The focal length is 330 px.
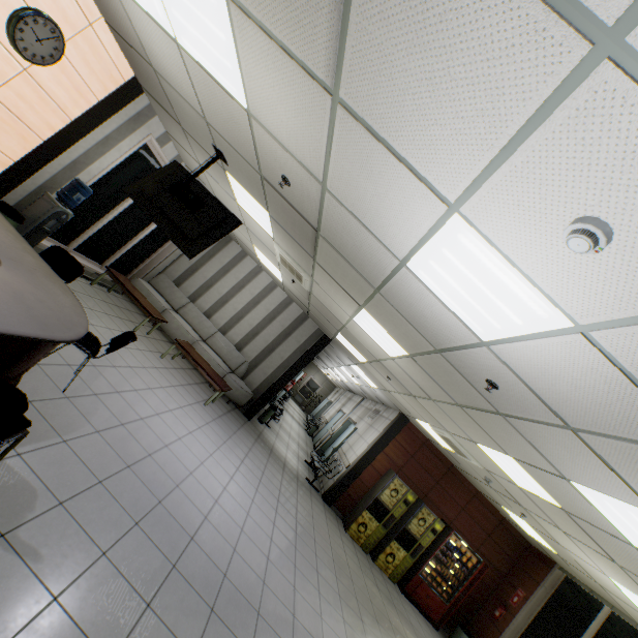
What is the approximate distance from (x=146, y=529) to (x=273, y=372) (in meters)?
6.64

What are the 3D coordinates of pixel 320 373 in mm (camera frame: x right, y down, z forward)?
(73, 4567, 27450)

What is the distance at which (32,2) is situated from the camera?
3.76m

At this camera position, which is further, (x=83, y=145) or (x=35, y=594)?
(x=83, y=145)

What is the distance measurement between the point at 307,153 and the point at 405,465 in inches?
355

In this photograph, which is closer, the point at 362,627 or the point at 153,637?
the point at 153,637

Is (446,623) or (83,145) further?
(446,623)

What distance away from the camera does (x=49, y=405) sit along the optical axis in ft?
10.6

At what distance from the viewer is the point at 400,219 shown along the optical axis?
247 centimetres

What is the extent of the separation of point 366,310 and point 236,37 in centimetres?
337

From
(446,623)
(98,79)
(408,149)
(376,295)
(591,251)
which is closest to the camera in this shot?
(591,251)

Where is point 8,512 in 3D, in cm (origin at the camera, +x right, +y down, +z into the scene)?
(-202, 126, 214)

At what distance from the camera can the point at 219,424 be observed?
22.9 ft

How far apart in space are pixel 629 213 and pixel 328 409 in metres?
20.7

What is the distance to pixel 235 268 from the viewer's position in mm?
10044

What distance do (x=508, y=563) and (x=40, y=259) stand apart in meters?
12.5

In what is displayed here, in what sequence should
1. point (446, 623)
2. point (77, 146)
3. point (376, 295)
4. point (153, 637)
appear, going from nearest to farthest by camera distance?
point (153, 637)
point (376, 295)
point (77, 146)
point (446, 623)

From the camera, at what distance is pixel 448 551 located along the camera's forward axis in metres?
8.44

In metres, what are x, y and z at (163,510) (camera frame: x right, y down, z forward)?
(-1.60, 1.97, 3.39)

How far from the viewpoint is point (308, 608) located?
13.6 feet

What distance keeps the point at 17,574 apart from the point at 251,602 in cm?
231

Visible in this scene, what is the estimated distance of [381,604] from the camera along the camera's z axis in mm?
6381

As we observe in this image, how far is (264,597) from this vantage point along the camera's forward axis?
3603 millimetres
